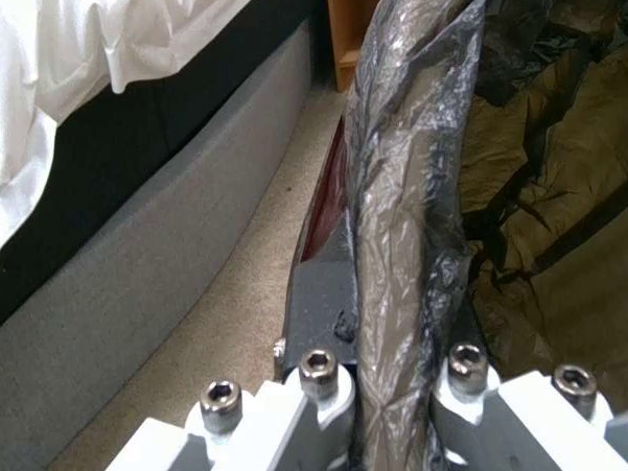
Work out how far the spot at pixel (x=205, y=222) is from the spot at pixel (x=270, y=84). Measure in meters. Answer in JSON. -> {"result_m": 0.327}
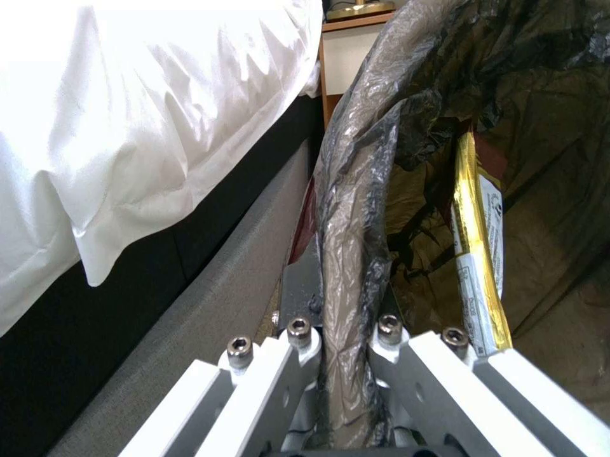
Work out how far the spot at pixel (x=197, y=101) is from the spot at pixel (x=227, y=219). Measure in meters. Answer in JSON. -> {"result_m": 0.204}
